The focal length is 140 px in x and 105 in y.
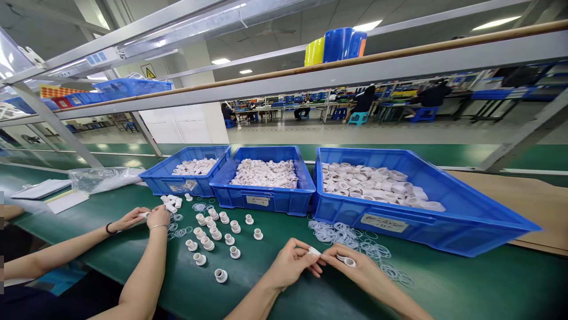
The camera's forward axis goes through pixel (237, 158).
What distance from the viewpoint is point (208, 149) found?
3.313ft

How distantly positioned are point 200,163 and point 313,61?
84.8 centimetres

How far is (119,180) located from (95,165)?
0.877ft

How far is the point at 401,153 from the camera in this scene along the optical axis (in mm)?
630

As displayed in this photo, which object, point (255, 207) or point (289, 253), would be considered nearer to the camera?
point (289, 253)

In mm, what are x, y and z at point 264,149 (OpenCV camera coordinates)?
(170, -79, 871)

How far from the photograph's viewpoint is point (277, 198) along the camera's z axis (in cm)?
48.0

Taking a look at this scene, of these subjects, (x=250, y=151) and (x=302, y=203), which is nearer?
(x=302, y=203)

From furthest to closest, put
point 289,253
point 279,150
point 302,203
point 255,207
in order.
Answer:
point 279,150, point 255,207, point 302,203, point 289,253

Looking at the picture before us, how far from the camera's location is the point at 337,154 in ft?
2.43

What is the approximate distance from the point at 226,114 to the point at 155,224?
5761 mm

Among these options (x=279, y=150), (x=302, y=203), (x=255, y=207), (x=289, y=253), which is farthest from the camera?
(x=279, y=150)

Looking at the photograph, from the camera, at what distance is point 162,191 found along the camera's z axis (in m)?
0.70

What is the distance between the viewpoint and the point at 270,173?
28.89 inches

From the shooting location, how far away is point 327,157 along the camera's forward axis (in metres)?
0.77

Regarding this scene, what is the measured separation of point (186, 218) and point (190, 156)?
0.61m

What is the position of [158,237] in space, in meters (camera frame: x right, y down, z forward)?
(-0.245, 0.324, 0.435)

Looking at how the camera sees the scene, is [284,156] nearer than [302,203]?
No

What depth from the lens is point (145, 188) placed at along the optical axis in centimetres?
86.5

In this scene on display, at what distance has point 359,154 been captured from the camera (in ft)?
2.29

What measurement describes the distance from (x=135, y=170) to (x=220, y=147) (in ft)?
1.93

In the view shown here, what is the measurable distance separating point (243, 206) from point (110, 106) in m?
0.76

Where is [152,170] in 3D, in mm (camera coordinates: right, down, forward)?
(-448, 79, 733)
